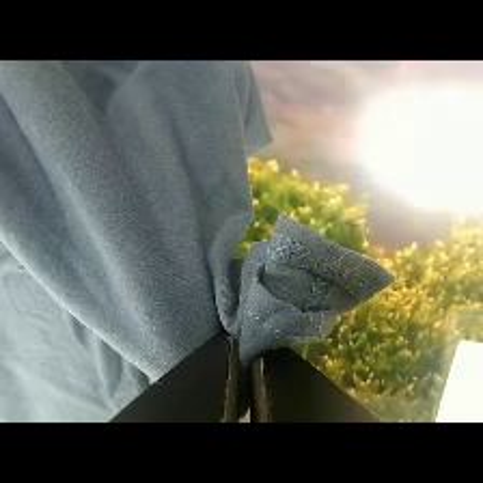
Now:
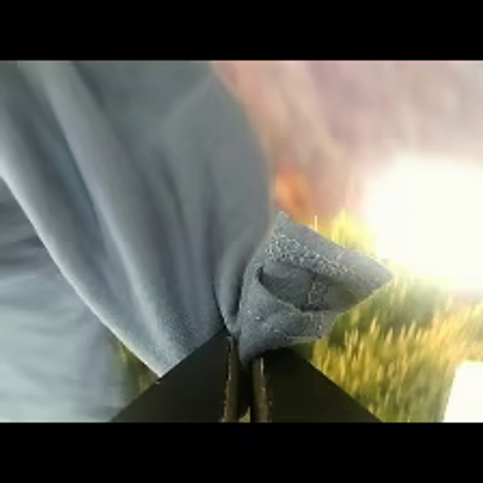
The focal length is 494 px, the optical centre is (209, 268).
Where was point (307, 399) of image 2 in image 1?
on the gripper
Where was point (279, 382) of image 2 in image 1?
on the gripper
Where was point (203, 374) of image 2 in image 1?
on the gripper
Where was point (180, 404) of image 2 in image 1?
on the gripper
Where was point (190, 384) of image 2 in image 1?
on the gripper
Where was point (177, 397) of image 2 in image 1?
on the gripper
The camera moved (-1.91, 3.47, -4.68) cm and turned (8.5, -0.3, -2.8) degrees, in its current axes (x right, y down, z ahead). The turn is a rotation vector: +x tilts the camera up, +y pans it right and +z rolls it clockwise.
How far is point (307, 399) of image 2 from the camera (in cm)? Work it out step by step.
In image 1: it moves with the camera, so can't triangulate
Depth by eye ≈ 11.0 cm
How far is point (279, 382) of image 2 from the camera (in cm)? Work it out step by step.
In image 1: it moves with the camera, so can't triangulate
Depth by eye ≈ 12.2 cm
